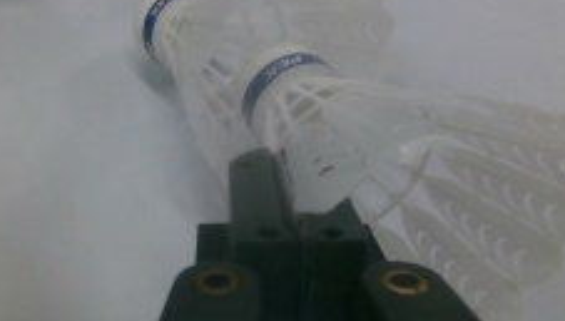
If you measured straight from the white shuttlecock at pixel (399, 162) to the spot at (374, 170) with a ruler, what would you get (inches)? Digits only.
0.2
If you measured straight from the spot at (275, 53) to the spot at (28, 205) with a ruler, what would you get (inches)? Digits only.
3.2
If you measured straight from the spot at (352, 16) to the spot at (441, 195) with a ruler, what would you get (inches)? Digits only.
2.5
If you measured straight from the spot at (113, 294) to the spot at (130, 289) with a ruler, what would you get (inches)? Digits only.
0.2
